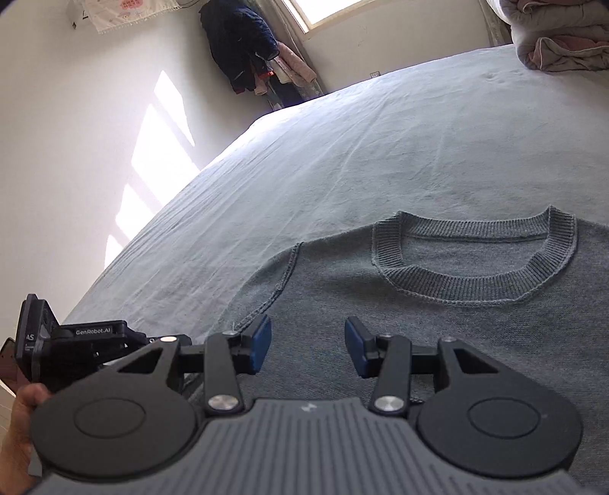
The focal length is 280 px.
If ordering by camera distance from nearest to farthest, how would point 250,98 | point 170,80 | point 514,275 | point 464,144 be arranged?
point 514,275 < point 464,144 < point 170,80 < point 250,98

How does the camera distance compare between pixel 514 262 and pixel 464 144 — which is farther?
pixel 464 144

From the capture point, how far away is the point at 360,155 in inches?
17.80

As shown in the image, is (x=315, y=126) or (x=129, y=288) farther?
(x=315, y=126)

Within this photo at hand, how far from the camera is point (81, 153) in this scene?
118.2cm

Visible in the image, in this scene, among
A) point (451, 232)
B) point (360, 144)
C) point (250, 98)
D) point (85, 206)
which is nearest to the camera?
point (451, 232)

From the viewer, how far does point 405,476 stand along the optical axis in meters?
0.03

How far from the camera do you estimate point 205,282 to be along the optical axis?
39.8 cm

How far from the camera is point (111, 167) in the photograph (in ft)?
4.45

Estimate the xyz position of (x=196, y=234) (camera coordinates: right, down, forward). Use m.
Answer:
(-0.242, -0.038, 0.587)

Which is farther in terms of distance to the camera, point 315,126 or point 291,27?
point 291,27

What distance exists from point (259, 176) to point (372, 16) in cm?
187.2

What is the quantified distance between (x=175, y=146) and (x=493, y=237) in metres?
2.00

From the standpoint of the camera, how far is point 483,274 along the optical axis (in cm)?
17.8

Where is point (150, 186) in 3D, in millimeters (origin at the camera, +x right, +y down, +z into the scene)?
(-1005, -421, 1590)

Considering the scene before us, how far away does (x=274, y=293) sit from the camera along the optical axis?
28.4cm

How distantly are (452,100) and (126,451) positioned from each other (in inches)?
24.90

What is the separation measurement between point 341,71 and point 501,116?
206.8cm

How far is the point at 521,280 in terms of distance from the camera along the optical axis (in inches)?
6.01

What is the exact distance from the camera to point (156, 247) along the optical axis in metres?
0.72

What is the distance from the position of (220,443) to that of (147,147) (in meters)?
1.96

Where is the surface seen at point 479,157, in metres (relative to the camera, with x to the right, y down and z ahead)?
(0.206, -0.113, 0.279)

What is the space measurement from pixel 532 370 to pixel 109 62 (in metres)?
2.24
